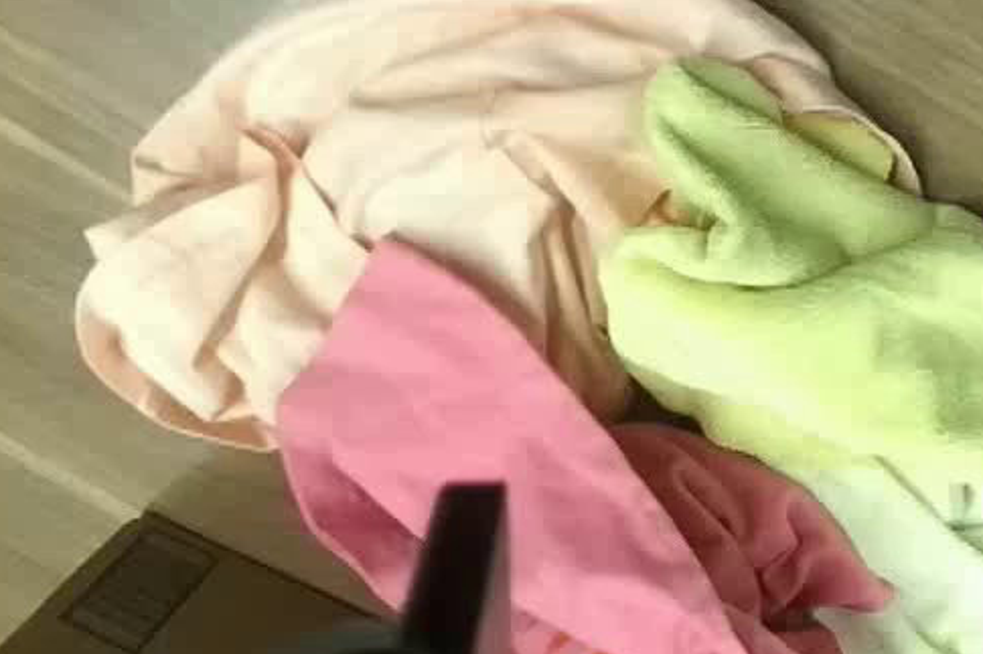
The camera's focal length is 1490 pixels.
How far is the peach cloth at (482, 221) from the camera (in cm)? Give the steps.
True span ≈ 19.6 cm
Edges: (288, 1), (629, 389)
Span in pixels = √((629 − 288)² + (389 − 1)²) = 517 px
Depth = focal length × true span / span in pixels = 1490 × 19.6 / 517 = 56.5 cm
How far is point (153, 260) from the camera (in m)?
0.567
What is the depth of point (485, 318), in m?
0.549
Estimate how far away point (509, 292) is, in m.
0.563
